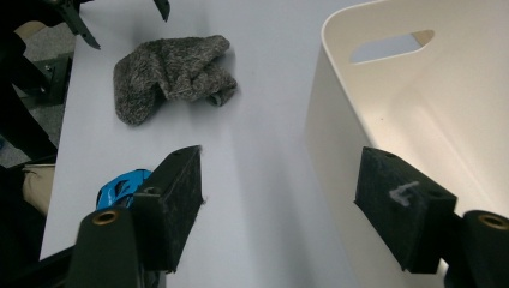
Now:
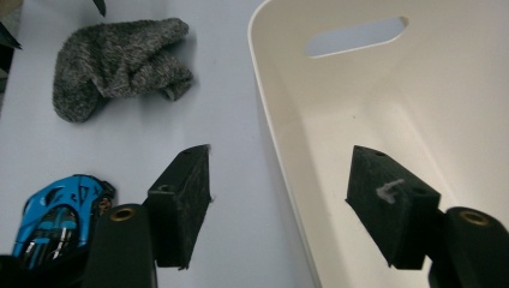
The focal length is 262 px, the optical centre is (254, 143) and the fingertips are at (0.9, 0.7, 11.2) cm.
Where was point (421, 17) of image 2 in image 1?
[445, 29]
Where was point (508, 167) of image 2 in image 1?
out of view
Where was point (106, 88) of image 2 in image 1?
[170, 91]
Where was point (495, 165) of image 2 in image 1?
out of view
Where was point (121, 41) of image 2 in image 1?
[181, 53]
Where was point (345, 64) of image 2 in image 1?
[379, 70]
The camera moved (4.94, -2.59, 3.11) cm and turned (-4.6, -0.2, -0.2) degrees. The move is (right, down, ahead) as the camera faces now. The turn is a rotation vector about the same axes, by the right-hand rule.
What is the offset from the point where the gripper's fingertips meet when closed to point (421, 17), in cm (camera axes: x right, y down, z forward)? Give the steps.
In image 1: (445, 29)
Lens distortion: small
Without the rotation = (445, 29) rotated by (4.6, 0.2, 0.2) degrees = (454, 3)
Shift in x = 454 − 421 = 33 px
Pixels from centre = 454 − 254 = 200 px
Depth = (focal length × move right − pixels from centre × move ahead) ÷ shift = (262 × 4.94 − 200 × 3.11) ÷ 33 = (1294.28 − 622) ÷ 33 = 672.28 ÷ 33 = 20.4 cm
Right of the camera ≈ 13.2 cm
Down from the camera ≈ -10.0 cm
Offset = (right, down, depth) − fingertips = (13.2, -10.0, 20.4) − (0.9, 0.7, 11.2) = (12.3, -10.7, 9.2) cm
Between the fingers? no
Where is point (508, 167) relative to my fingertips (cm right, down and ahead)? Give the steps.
In image 1: out of view, so can't triangulate
Estimated depth ≈ 20.6 cm
Right of the camera ≈ 20.2 cm
Down from the camera ≈ 1.9 cm
Offset = (right, down, depth) − fingertips = (20.2, 1.9, 20.6) − (0.9, 0.7, 11.2) = (19.3, 1.2, 9.4) cm
Between the fingers? no
